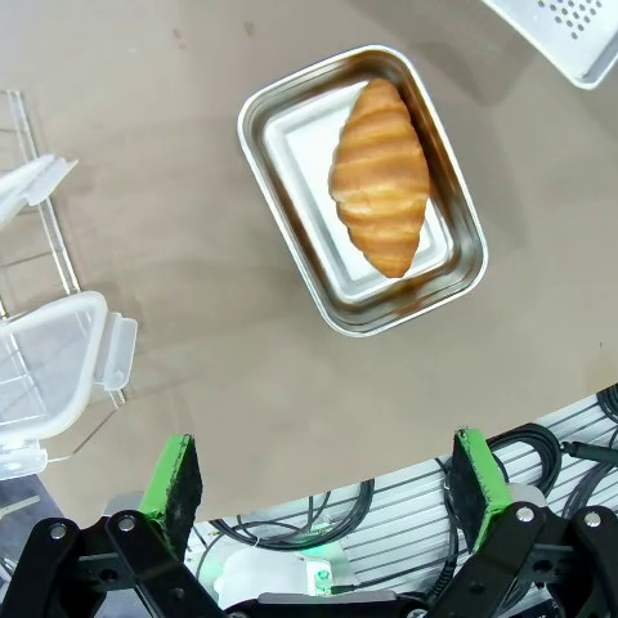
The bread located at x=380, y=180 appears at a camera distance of 31.1cm.
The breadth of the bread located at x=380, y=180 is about 6.9cm.
